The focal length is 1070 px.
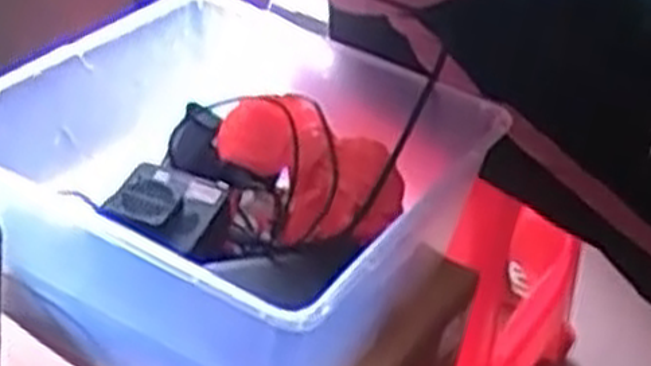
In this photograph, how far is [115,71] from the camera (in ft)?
2.77

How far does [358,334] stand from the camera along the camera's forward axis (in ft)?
2.67

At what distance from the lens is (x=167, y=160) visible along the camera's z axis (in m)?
0.87

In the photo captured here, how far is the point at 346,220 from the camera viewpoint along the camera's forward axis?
33.16 inches

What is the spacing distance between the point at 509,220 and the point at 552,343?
249mm

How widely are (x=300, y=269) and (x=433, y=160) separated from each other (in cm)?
16.2

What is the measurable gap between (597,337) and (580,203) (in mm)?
525

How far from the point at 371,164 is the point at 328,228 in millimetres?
62

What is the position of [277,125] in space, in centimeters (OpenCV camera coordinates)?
(-3.7, -4.5, 83.9)

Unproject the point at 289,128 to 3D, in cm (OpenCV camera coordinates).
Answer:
(-2.7, -4.2, 83.3)

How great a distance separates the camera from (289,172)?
2.775 feet

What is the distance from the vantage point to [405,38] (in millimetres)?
965

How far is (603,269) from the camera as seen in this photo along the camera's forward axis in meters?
1.34

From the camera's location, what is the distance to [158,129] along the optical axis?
2.867 ft

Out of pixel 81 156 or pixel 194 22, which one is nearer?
pixel 81 156

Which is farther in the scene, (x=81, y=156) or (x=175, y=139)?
(x=175, y=139)

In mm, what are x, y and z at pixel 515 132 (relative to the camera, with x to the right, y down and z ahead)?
(172, -46, 952)

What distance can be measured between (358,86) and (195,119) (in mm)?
140

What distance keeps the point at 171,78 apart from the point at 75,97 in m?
0.10

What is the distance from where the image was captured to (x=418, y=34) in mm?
951
